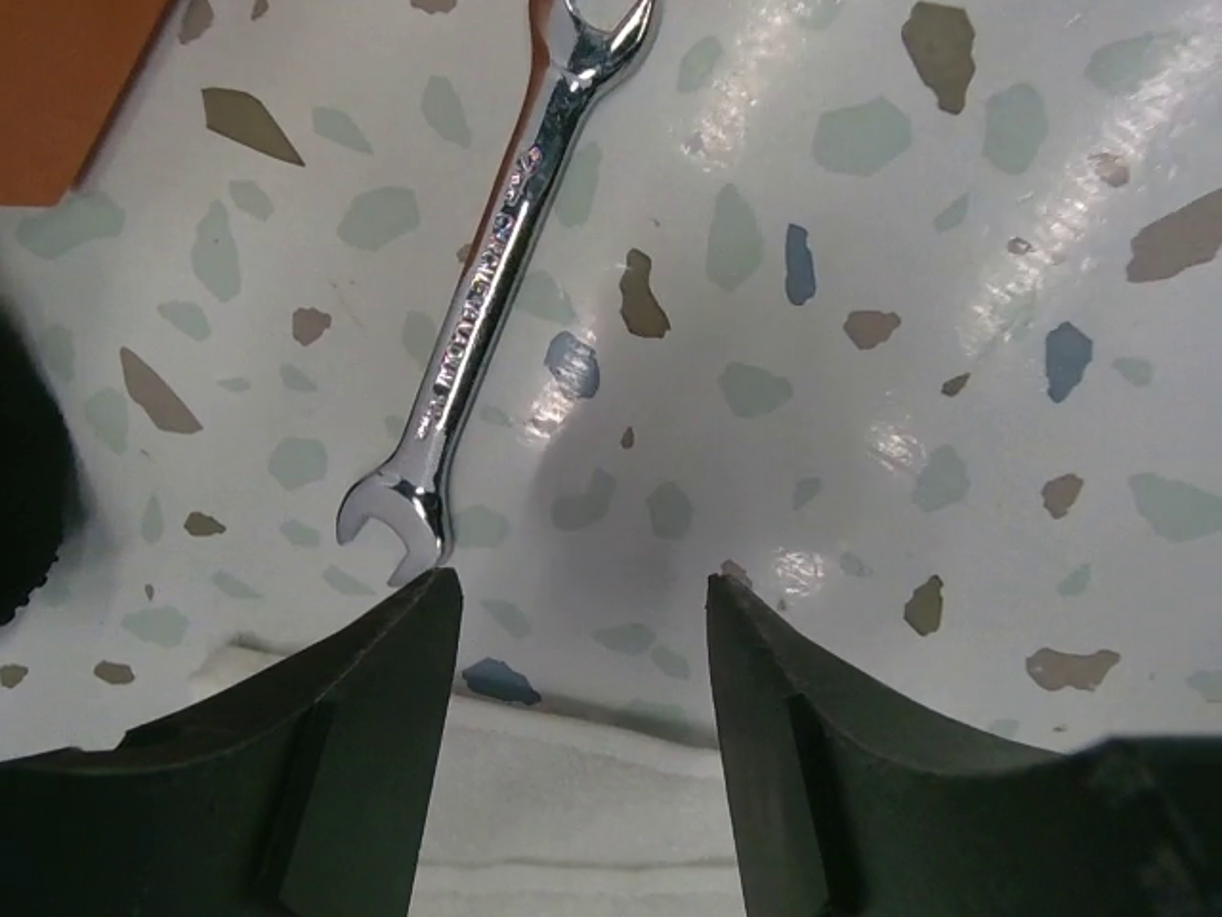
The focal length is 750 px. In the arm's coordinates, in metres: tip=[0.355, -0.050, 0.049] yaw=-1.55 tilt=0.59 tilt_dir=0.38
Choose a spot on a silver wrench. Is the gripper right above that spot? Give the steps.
Silver wrench: pixel (579, 62)
Going straight down, the gripper lands at: (619, 526)
Offset right in the picture ≈ -0.008 m
Offset up in the picture ≈ 0.100 m
Picture right, in the arm's axes = (cos(yaw), sin(yaw)) = (cos(-1.55), sin(-1.55)) = (0.021, -1.000)
Picture up, in the arm's axes = (-sin(yaw), cos(yaw)) = (1.000, 0.021)
Move = offset right × picture right + offset up × picture up = -0.008 × (0.021, -1.000) + 0.100 × (1.000, 0.021) = (0.100, 0.010) m
Target = tip + move = (0.355, -0.050) + (0.100, 0.010) = (0.455, -0.040) m
Length of the move = √(0.100² + 0.010²) = 0.100 m
Lined up (within 0.02 m)? 0.100 ≥ 0.02, so no
